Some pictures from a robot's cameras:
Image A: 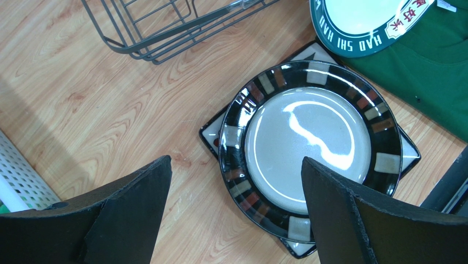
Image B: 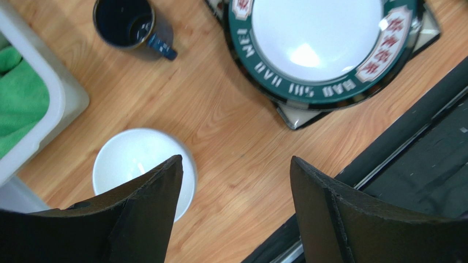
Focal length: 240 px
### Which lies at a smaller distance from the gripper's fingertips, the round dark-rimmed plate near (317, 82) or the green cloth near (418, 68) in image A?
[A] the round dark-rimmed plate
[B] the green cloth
[A] the round dark-rimmed plate

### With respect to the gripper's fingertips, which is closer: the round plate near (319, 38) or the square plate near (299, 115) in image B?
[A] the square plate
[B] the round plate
[A] the square plate

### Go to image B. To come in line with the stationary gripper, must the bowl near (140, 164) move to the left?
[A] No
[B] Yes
[A] No

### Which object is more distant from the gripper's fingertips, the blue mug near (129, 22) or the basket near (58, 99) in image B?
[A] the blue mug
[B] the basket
[A] the blue mug

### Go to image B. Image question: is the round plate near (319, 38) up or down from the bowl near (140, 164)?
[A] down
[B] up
[B] up

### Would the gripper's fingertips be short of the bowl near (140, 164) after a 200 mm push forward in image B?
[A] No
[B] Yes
[A] No

